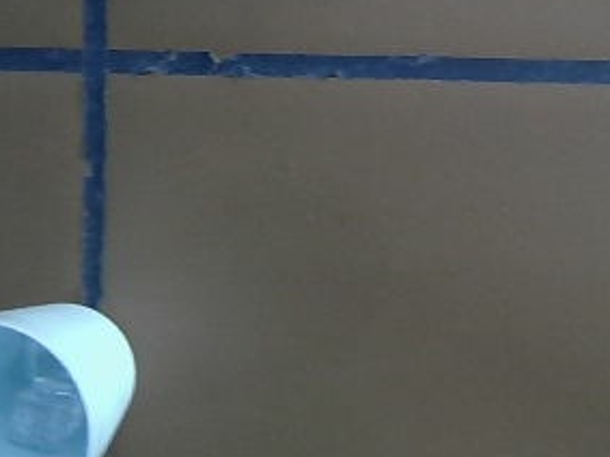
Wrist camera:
What is the distance between the camera and the point at (287, 162)? I need it in cm. Tell me briefly.
Answer: 41.1 centimetres or so.
Give an estimate of the distance between the point at (410, 7) and the point at (287, 162). I need it in cm. Answer in a sentence.
Answer: It comes to 8.1 centimetres.
Tell me the distance from the camera to the point at (565, 74). I need it in cm. Tell me briefly.
Answer: About 39.4 centimetres.
The point at (602, 261) — depth? I need it in cm. Tell me briefly.
Answer: Roughly 40.1 centimetres.
Need depth of the point at (600, 14) from the camera. I need it in cm. Tell me briefly.
Answer: 39.0 centimetres from the camera.
depth from camera for the point at (410, 7)
I need it in cm. Answer in a sentence.
Answer: It's 39.8 centimetres away.
